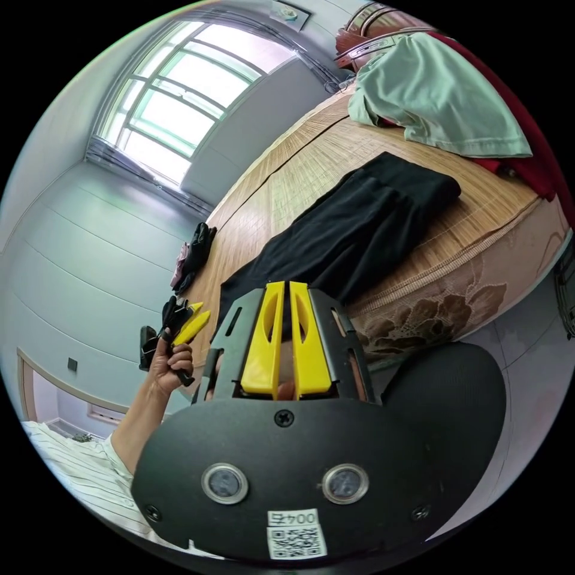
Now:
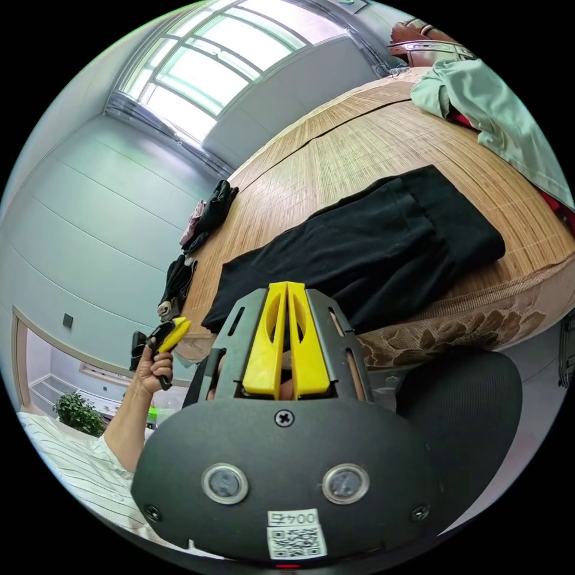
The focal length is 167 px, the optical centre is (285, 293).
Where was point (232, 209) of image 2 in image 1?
[212, 249]
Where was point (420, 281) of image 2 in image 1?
[335, 291]
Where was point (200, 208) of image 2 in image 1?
[185, 250]
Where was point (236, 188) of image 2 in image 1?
[214, 228]
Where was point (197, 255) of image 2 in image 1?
[187, 295]
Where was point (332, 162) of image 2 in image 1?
[283, 196]
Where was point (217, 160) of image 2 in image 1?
[197, 200]
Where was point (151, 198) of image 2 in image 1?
[139, 243]
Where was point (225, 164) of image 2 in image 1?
[204, 203]
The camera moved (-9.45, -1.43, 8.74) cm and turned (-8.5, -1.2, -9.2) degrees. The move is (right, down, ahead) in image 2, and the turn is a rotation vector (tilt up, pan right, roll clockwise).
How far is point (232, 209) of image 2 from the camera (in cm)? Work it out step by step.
In image 1: (212, 249)
Lens distortion: too large to triangulate
Depth ≈ 106.5 cm
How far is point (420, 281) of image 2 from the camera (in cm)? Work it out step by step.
In image 1: (335, 291)
Lens distortion: too large to triangulate
Depth ≈ 19.1 cm
